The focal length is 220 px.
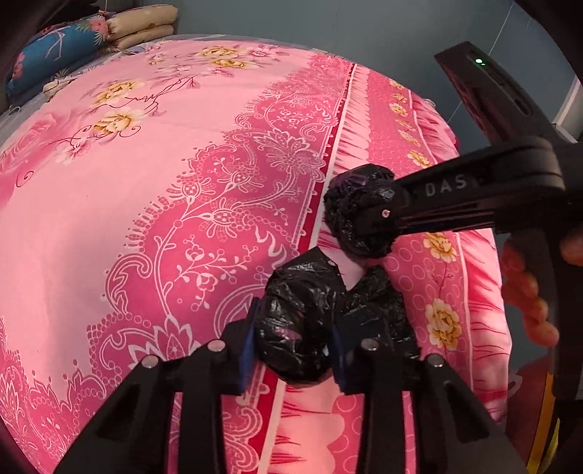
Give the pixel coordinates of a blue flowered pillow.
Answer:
(54, 54)

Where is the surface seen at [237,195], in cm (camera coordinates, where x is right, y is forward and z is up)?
(-4.5, 18.1, 4.4)

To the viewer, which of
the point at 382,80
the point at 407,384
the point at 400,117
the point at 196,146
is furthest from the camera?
the point at 382,80

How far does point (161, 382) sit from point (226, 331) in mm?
39

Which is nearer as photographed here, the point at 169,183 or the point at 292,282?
the point at 292,282

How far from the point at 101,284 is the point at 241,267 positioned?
4.09 inches

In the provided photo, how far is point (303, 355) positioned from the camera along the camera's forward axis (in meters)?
0.09

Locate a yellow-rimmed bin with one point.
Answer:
[547,419]

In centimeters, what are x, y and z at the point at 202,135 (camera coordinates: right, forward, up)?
(-10.0, 21.5, 12.7)

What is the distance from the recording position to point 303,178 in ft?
0.69

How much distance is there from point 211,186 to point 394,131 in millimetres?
343

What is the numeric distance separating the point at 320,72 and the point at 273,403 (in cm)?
65.4

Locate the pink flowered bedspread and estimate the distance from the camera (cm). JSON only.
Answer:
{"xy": [145, 218], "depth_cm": 14.8}

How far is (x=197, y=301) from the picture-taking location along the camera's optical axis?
0.13m

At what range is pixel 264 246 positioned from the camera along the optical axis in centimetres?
16.1

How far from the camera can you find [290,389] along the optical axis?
111 millimetres

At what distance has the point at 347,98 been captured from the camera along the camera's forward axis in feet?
1.16

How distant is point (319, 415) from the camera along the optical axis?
0.347 feet

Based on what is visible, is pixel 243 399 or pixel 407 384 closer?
pixel 407 384

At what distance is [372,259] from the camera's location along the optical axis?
7.06 inches
